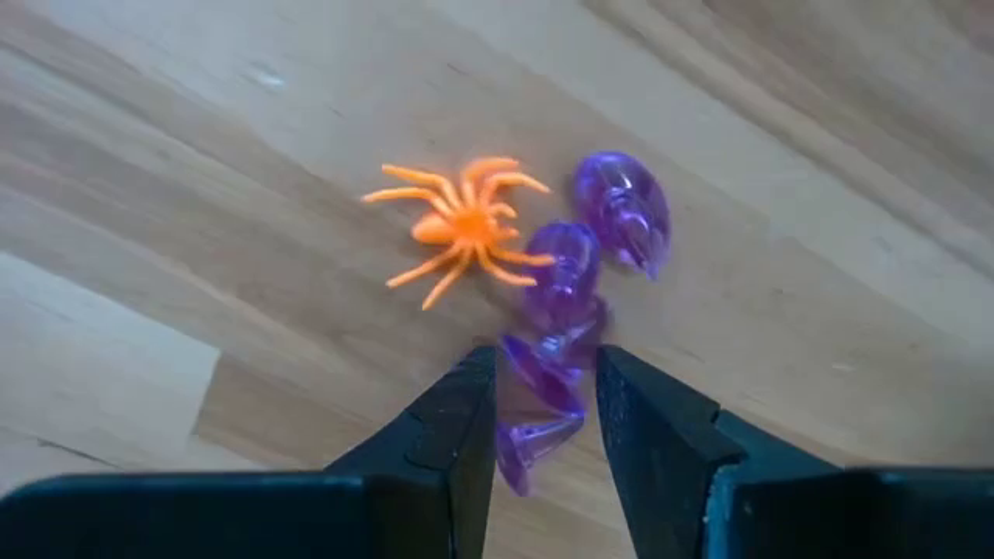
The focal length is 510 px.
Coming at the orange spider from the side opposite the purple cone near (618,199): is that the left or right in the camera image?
Left
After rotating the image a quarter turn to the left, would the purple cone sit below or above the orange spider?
Above
